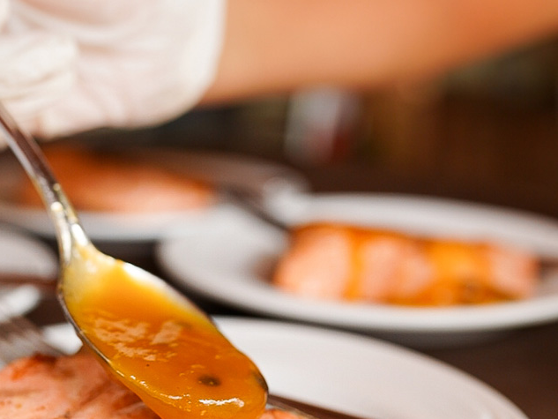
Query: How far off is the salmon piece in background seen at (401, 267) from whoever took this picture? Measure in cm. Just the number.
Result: 69.2
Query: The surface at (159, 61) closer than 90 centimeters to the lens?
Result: Yes.
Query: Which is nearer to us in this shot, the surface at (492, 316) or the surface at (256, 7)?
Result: surface at (492, 316)
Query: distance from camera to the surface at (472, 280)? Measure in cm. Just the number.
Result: 69.1
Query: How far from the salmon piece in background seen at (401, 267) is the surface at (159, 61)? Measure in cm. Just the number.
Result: 16.6
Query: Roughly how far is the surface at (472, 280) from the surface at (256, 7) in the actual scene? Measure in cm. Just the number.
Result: 29.4
